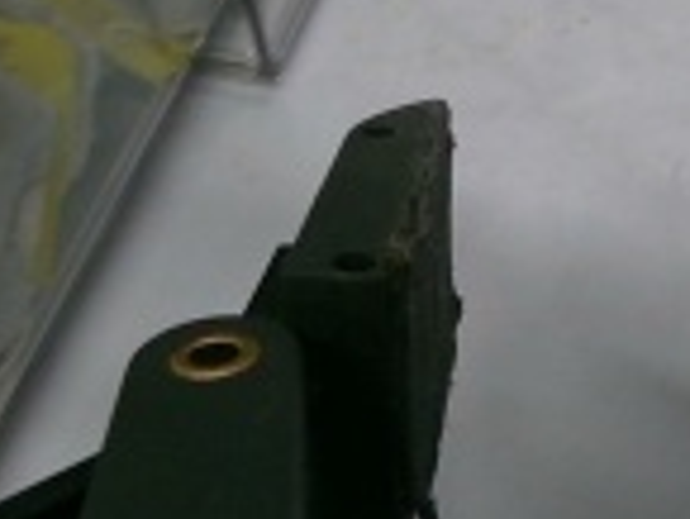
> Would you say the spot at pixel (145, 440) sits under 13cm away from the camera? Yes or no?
yes
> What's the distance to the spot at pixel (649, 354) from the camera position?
approx. 12.3cm
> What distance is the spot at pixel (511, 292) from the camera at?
approx. 12.9cm
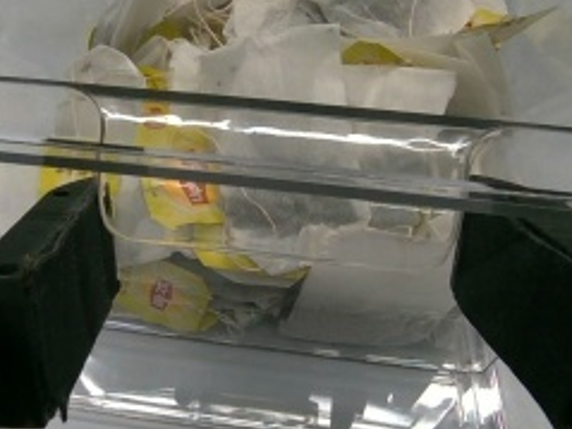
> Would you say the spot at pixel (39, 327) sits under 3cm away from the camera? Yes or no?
no
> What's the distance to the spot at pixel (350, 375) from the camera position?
approx. 17.3cm
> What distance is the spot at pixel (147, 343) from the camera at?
approx. 17.1cm
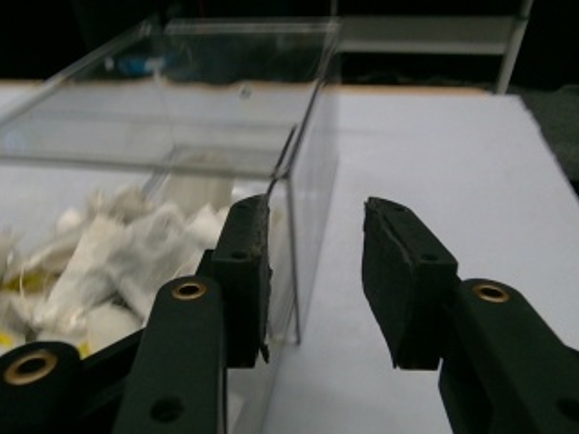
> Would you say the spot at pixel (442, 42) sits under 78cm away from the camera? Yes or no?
no
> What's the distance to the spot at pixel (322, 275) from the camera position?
approx. 24.8cm
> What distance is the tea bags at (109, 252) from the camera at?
approx. 16.2cm
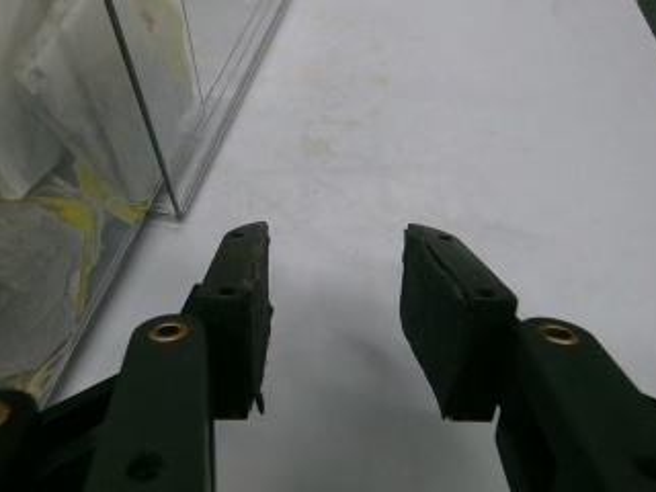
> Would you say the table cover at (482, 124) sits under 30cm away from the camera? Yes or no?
yes
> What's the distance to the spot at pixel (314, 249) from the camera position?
approx. 14.1cm
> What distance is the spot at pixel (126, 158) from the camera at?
approx. 12.1cm
